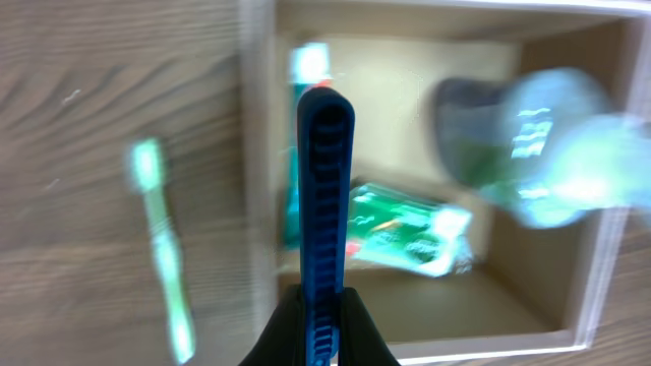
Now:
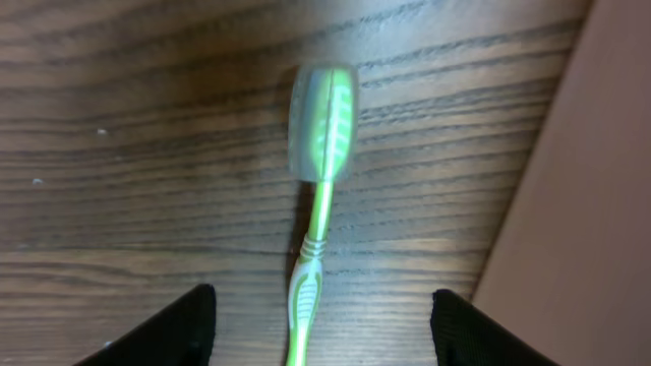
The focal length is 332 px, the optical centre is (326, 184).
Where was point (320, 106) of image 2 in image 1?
[139, 157]
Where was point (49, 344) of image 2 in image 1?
[32, 309]
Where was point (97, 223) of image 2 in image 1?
[52, 231]
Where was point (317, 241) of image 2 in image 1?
[160, 222]
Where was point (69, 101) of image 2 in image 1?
[33, 171]
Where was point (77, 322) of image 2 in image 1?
[47, 293]
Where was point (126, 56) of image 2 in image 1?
[58, 147]
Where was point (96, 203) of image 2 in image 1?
[51, 220]
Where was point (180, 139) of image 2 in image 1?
[89, 182]
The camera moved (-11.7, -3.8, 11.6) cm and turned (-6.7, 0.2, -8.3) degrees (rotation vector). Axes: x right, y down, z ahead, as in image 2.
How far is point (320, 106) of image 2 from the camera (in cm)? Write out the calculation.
In image 1: (139, 157)
Lens distortion: small
With the camera's turn undone = (139, 157) rotated by (6.7, -0.2, 8.3) degrees = (142, 90)
Disparity in x = 142 - 320 = -178 px
Pixels from centre = 142 - 326 = -184 px
Depth = (focal length * move right - pixels from centre * move ahead) / disparity = (332 * (-11.7) - (-184) * 11.6) / (-178) = (-3884.4 - (-2134.4)) / (-178) = -1750 / (-178) = 9.8 cm
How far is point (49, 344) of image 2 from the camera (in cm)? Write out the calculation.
In image 1: (32, 309)
Lens distortion: small
With the camera's turn undone = (32, 309) rotated by (6.7, -0.2, 8.3) degrees = (27, 225)
Disparity in y = 225 - 344 = -119 px
Pixels from centre = 225 - 184 = 41 px
Depth = (focal length * move down - pixels from centre * move ahead) / disparity = (332 * (-3.8) - 41 * 11.6) / (-119) = (-1261.6 - 475.6) / (-119) = -1737.2 / (-119) = 14.6 cm
